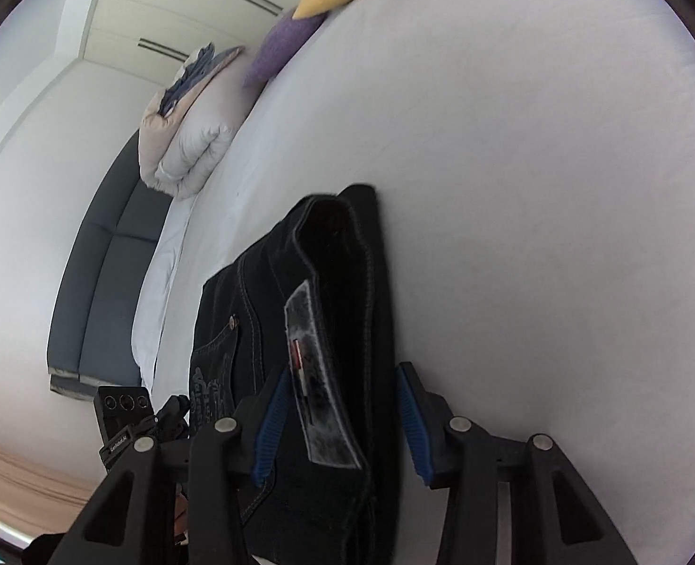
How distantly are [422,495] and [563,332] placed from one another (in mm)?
85

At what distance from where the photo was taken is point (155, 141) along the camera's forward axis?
2.904 ft

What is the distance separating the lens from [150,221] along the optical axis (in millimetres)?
1508

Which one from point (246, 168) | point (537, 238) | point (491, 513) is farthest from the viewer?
point (246, 168)

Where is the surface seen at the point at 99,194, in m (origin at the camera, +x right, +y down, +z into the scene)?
(-1.597, -0.590, 1.307)

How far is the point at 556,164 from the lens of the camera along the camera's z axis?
8.8 centimetres

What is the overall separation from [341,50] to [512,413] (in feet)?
1.60

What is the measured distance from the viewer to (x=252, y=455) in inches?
2.66

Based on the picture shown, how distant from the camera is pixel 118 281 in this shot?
1.31 meters

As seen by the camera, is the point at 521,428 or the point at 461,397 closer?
the point at 521,428

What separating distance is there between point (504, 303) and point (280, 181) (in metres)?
0.30

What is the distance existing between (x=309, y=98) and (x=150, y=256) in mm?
1591

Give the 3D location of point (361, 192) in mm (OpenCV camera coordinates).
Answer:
(9, -55, 172)

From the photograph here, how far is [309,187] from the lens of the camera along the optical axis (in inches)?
10.07

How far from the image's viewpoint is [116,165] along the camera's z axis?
1.41 meters

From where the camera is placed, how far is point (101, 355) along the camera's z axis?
1.14 metres

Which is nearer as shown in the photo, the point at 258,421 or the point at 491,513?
the point at 491,513
